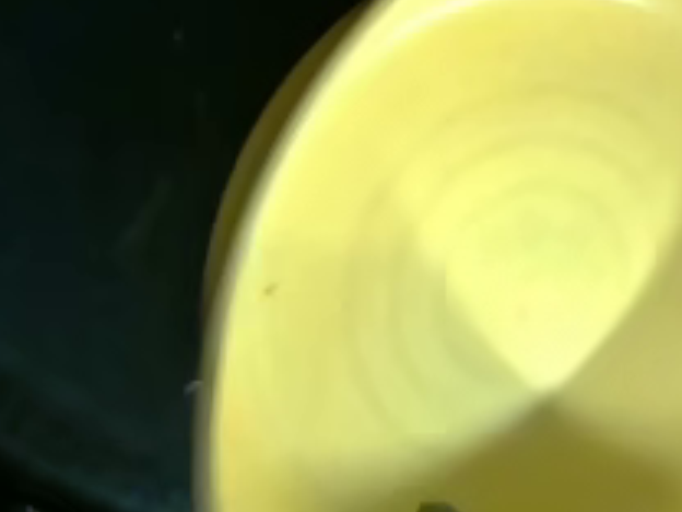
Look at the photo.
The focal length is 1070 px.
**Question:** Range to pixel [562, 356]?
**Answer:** ~6.3 in

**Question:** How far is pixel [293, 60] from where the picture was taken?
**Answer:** ~5.6 in

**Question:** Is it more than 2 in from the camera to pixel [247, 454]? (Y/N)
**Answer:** Y

